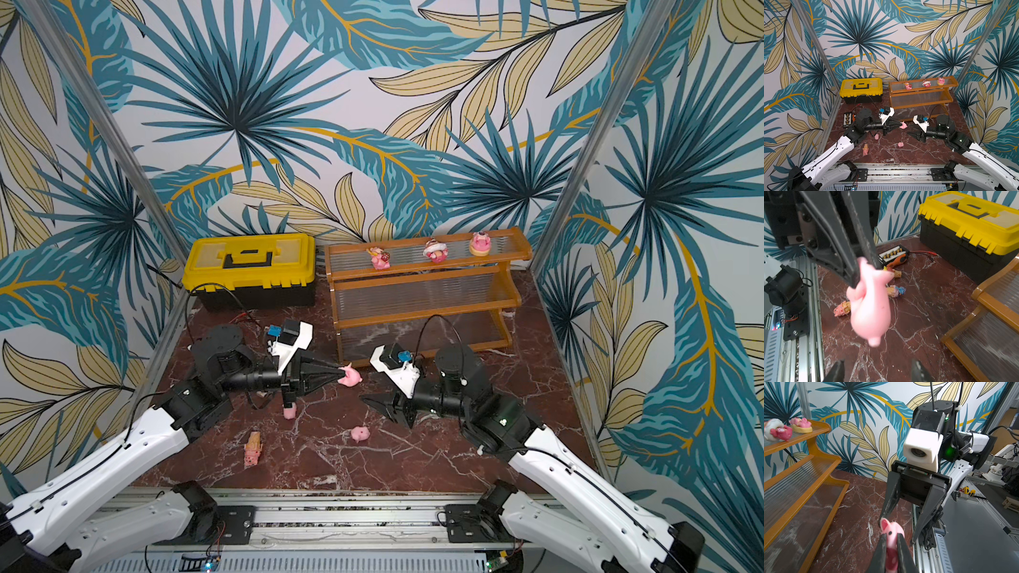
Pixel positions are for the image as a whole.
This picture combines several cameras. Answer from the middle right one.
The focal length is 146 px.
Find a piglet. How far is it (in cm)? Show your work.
Location: (870, 304)
Endpoints: (866, 339), (871, 265)
Apparent size = √((871 − 866)² + (339 − 265)²) = 74 px
True size ≈ 4.0 cm
Distance from the camera = focal length × true size ÷ apparent size = 146 × 4.0 ÷ 74 = 7.9 cm
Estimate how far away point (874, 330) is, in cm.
7.9
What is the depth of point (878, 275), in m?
0.077
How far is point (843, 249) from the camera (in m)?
0.084
